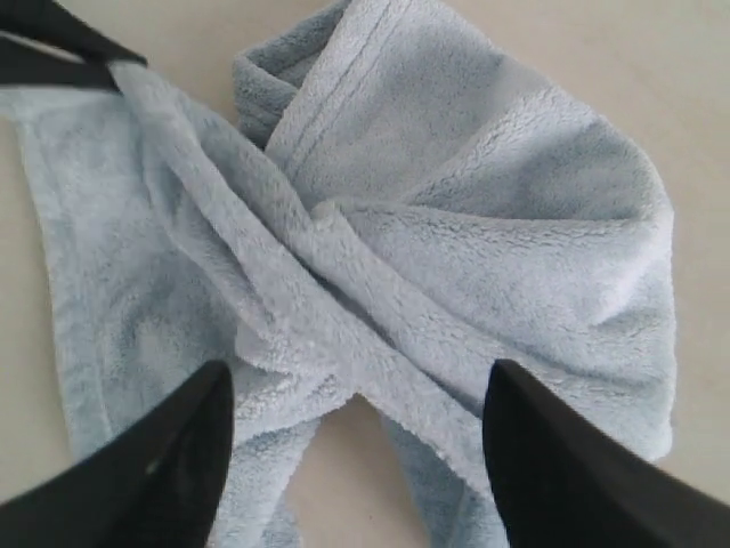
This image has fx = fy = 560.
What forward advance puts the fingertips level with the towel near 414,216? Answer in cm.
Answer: 9.2 centimetres
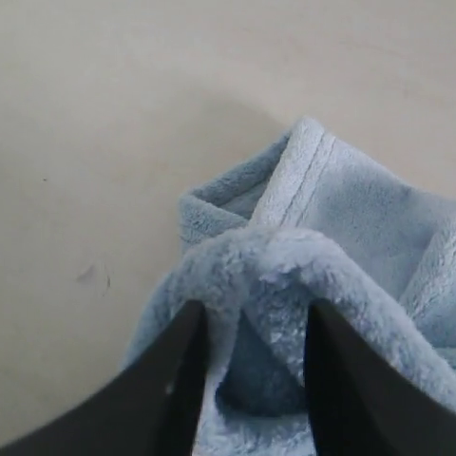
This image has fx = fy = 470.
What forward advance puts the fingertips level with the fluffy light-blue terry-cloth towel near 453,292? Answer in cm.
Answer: 7.2 centimetres
